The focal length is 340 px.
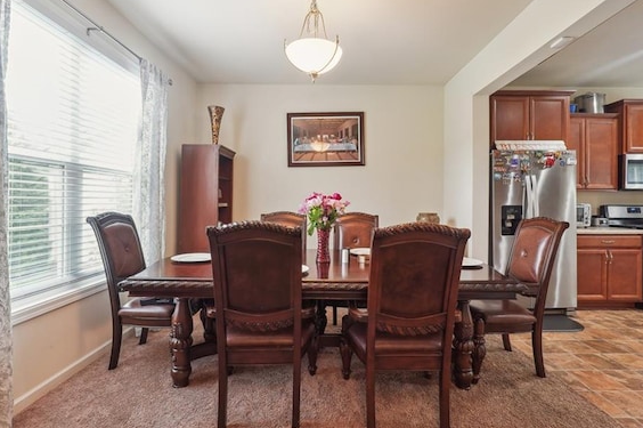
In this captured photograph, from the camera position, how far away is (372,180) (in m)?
4.31

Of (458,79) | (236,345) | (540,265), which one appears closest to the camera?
(236,345)

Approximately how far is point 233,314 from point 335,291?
520mm

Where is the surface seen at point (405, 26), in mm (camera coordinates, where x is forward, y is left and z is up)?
(2839, -703, 1565)

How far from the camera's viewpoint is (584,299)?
3.60 meters

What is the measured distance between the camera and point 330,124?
4.26m

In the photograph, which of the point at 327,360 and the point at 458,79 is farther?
the point at 458,79

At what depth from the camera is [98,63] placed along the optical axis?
8.37 ft

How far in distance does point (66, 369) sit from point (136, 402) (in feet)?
2.05

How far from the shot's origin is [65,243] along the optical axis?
2288mm

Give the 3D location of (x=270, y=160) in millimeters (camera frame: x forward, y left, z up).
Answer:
(4299, 639, 678)

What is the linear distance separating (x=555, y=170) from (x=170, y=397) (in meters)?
3.83

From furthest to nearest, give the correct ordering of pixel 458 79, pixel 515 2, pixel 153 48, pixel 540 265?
pixel 458 79, pixel 153 48, pixel 515 2, pixel 540 265

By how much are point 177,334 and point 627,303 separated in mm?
4492

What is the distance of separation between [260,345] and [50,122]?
74.9 inches

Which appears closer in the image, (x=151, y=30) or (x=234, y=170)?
(x=151, y=30)

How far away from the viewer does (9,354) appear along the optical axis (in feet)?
5.04

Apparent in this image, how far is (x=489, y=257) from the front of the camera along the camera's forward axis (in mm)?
3543

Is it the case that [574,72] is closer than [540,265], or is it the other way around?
[540,265]

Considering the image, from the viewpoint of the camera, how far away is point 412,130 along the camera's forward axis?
4.31 metres

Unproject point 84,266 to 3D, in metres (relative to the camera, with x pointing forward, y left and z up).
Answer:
(2.47, 1.71, -0.38)

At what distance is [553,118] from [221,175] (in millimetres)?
3748

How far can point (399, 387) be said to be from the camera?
2.07 meters
